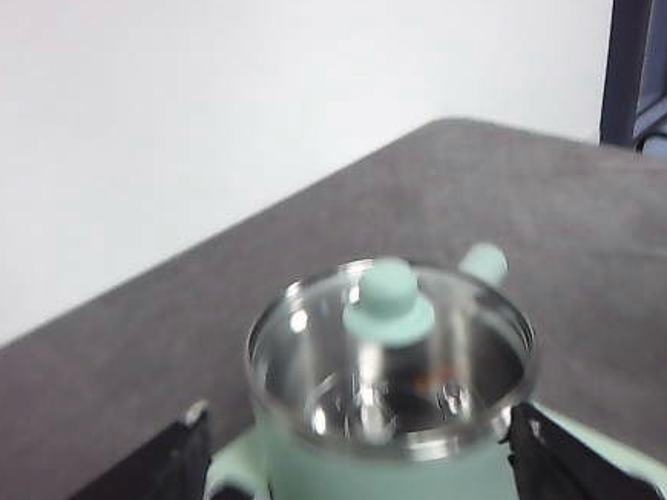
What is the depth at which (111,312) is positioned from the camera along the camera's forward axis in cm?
69.5

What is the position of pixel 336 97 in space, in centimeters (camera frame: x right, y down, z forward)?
(0.4, -19.9, 91.2)

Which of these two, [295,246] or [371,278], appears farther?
[295,246]

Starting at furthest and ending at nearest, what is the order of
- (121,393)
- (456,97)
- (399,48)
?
(456,97)
(399,48)
(121,393)

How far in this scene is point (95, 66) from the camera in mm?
655

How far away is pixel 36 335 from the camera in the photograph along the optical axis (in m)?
0.672

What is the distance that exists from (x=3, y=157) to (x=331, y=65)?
1.377 feet

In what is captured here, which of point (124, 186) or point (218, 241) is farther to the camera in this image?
point (218, 241)

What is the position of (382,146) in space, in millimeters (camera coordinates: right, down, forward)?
(72, -151, 1013)

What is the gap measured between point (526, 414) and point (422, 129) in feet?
3.188

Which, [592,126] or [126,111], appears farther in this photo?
[592,126]

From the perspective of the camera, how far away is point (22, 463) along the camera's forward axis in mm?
524

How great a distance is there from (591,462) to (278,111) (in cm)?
77.7

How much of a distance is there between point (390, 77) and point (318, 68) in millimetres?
152

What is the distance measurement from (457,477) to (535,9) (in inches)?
43.28

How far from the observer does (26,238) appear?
2.143ft

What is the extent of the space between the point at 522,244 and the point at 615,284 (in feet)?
0.370

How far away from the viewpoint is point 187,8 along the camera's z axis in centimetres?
71.0

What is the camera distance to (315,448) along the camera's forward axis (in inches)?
12.77

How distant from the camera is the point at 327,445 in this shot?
1.056 ft

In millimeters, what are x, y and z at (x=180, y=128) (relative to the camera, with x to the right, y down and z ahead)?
(-161, -128, 743)

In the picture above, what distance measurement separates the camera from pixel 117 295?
2.363ft

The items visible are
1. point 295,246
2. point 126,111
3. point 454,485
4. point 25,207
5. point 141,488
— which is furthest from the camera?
point 295,246
